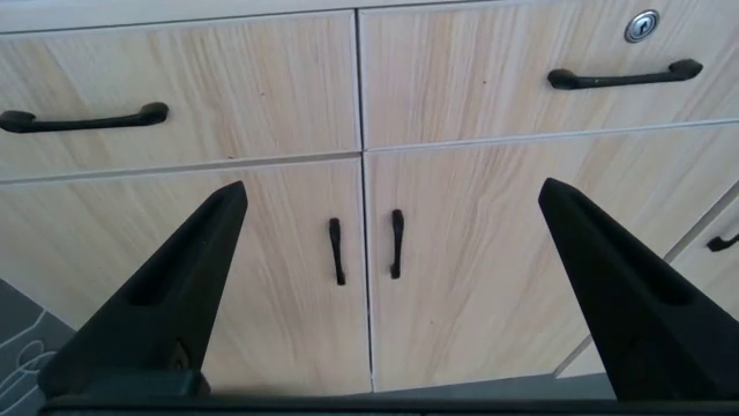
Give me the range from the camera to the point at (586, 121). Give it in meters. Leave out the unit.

0.398

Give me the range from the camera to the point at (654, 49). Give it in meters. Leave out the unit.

0.341

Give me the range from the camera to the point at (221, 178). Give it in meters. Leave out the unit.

0.380

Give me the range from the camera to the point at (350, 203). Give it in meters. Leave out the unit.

0.434

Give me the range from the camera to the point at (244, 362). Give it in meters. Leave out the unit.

0.765

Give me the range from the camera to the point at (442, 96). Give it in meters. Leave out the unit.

0.342

